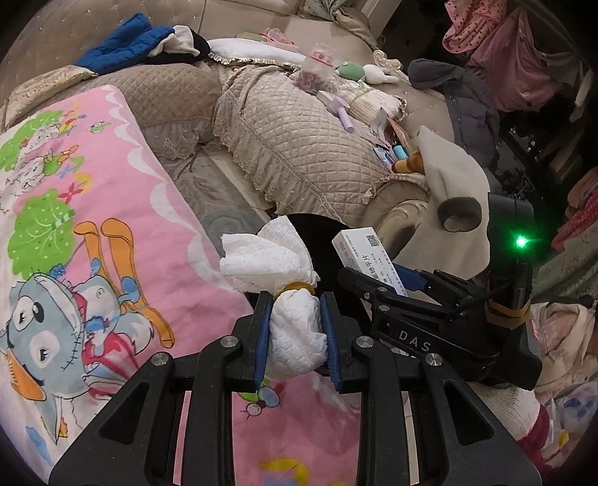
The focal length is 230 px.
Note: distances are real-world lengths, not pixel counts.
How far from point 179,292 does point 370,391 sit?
0.136m

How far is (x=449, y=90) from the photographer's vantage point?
0.837 m

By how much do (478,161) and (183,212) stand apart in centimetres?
125.0

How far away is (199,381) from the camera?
56 mm

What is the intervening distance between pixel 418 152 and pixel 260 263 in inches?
26.71

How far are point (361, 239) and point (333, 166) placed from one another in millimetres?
523

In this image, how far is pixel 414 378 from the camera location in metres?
0.062

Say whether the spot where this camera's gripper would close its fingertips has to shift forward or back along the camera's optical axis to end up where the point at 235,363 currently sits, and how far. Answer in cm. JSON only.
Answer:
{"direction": "back", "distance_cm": 6.1}

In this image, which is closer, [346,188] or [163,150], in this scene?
[346,188]

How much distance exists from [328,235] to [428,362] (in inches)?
10.16

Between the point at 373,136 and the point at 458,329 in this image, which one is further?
the point at 373,136

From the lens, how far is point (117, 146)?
18.8cm

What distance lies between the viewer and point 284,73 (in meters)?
1.036

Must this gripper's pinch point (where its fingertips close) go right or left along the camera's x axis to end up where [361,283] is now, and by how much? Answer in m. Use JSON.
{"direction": "right", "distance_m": 0.051}

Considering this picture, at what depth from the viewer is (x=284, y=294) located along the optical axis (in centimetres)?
10.5

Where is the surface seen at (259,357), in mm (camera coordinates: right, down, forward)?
(-13, 40, 74)

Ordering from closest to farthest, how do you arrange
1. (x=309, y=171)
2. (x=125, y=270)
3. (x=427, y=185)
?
(x=125, y=270) < (x=427, y=185) < (x=309, y=171)

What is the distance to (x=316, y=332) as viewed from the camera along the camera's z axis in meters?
0.098

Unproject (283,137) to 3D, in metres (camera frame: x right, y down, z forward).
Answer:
(-0.046, -0.381, 0.756)

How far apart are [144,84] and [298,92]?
0.660 meters

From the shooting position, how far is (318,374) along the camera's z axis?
0.557 ft

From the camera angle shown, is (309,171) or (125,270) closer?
(125,270)

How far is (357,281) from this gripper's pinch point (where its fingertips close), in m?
0.066

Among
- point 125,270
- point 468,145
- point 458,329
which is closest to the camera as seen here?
point 458,329

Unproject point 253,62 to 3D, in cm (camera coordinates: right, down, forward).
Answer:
(-22.2, -96.3, 92.3)

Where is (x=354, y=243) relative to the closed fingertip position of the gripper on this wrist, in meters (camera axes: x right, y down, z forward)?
(0.051, -0.035, 0.066)

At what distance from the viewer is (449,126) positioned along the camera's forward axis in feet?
2.830
